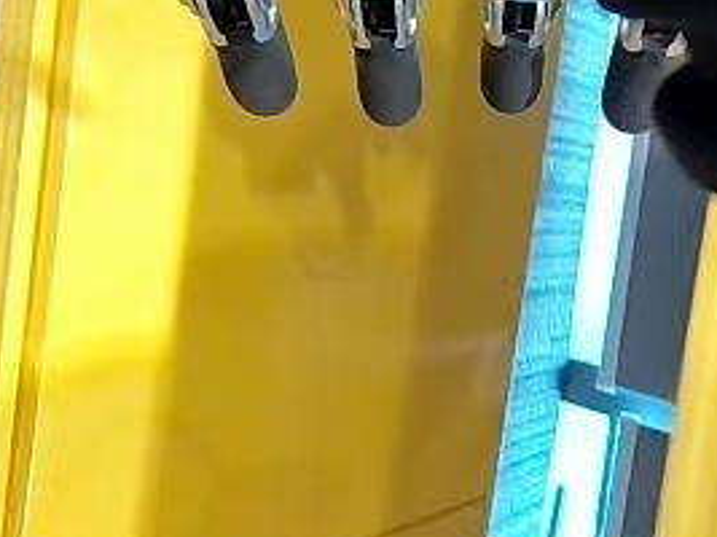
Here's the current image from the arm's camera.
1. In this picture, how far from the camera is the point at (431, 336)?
The point at (431, 336) is at a depth of 62.7 centimetres.
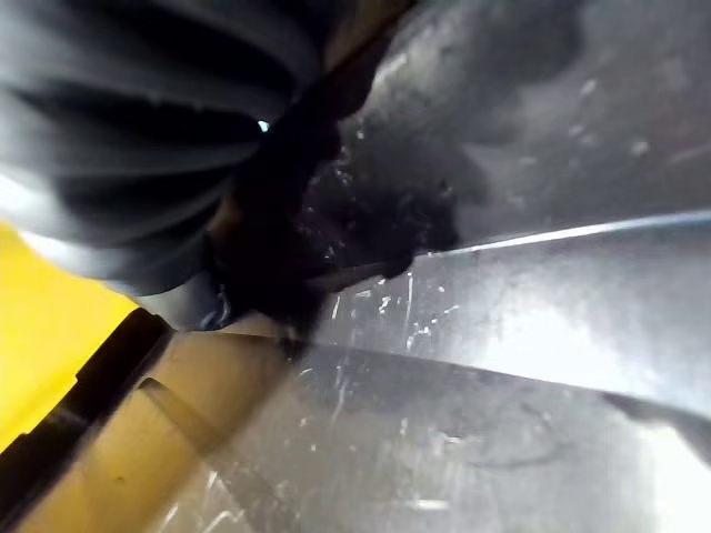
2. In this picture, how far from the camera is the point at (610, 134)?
The point at (610, 134) is at a depth of 6.8 centimetres.
